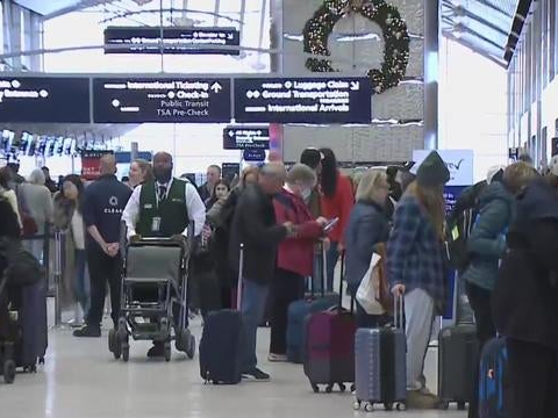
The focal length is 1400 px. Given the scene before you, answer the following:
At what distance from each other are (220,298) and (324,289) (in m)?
1.00

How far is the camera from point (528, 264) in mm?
6421

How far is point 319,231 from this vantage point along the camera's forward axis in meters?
10.6

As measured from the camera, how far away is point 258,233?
9.95 metres

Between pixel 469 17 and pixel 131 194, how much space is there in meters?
41.4

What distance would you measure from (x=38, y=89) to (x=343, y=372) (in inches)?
393

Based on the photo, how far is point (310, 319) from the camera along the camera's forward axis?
31.8ft

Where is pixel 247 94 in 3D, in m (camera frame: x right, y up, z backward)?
(-0.44, 1.56, -19.11)

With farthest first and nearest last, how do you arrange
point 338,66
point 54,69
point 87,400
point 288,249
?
point 54,69, point 338,66, point 288,249, point 87,400

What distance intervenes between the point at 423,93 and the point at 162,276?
11.9m

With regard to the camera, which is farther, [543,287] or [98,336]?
[98,336]

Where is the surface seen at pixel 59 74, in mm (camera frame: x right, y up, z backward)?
(-2947, 1806, -18821)

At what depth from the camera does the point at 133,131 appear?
55423mm

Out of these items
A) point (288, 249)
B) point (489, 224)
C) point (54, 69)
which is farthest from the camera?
point (54, 69)

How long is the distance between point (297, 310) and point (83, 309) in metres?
5.20

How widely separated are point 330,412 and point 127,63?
139ft

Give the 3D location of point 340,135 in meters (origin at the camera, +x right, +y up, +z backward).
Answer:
(1.01, 1.22, -23.10)

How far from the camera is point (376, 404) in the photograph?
910cm

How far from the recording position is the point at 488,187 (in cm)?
767

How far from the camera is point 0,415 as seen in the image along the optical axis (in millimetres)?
8668

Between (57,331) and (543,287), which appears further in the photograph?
(57,331)

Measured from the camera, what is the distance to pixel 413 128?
22.8 meters

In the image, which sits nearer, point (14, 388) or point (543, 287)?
point (543, 287)
